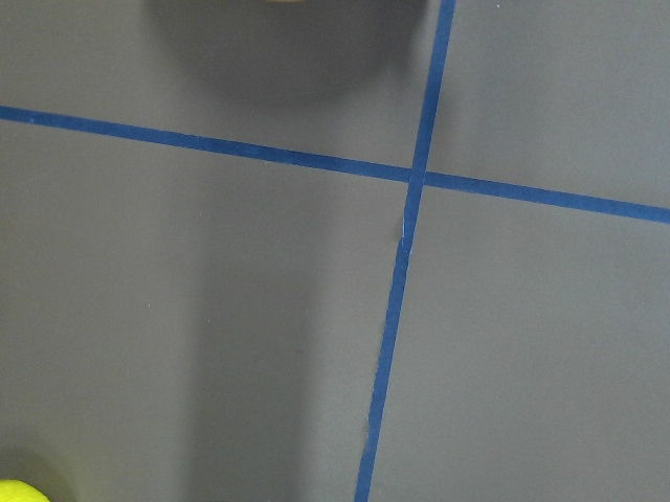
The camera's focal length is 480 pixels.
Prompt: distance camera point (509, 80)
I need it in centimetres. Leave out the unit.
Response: 33.7

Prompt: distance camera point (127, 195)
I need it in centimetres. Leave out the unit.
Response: 35.8

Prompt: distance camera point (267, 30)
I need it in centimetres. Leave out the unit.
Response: 34.6

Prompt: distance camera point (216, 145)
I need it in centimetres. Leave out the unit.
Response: 35.2

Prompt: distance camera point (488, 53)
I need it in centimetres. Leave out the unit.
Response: 33.8

